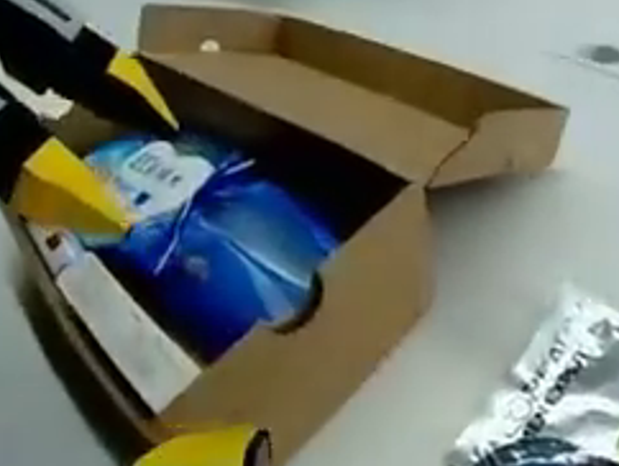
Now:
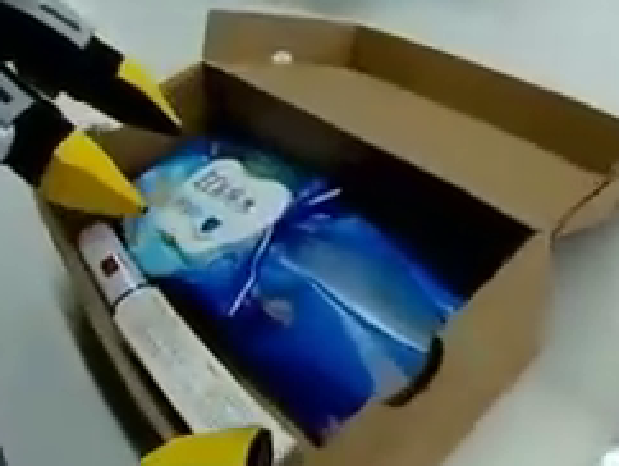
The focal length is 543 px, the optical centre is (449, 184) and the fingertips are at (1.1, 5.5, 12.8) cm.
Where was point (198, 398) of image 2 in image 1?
[126, 341]
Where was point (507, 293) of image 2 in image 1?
[389, 241]
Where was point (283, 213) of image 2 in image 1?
[204, 184]
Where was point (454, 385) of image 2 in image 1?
[341, 322]
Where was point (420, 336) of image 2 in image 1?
[308, 276]
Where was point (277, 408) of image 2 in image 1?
[191, 347]
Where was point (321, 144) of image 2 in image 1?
[240, 122]
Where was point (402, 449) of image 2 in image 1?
[296, 379]
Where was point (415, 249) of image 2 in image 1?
[314, 207]
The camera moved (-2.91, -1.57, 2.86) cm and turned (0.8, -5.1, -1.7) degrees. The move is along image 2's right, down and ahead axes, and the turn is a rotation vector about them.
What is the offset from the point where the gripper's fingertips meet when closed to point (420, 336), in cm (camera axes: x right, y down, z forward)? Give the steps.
Match in image 1: (308, 276)
Lens distortion: small
Without the rotation = (308, 276) rotated by (-0.8, 5.1, 1.7) degrees = (356, 279)
Disparity in x = 356 - 420 = -64 px
Pixels from centre = 356 - 449 = -93 px
Depth = (focal length * move right - pixels from centre * move ahead) / disparity = (543 * (-2.91) - (-93) * 2.86) / (-64) = (-1580.13 - (-265.98)) / (-64) = -1314.15 / (-64) = 20.5 cm
Right of the camera ≈ -1.1 cm
Down from the camera ≈ 5.9 cm
From the fingertips = (right, down, depth) - fingertips = (-1.1, 5.9, 20.5) - (1.1, 5.5, 12.8) = (-2.2, 0.4, 7.7) cm
If I closed now, would that point be between the fingertips? no
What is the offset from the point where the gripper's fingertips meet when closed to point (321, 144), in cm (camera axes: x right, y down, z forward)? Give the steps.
Match in image 1: (240, 122)
Lens distortion: too large to triangulate
Estimated depth ≈ 29.1 cm
Right of the camera ≈ -7.1 cm
Down from the camera ≈ -2.2 cm
From the fingertips = (right, down, depth) - fingertips = (-7.1, -2.2, 29.1) - (1.1, 5.5, 12.8) = (-8.2, -7.7, 16.3) cm
If I closed now, would that point be between the fingertips? no
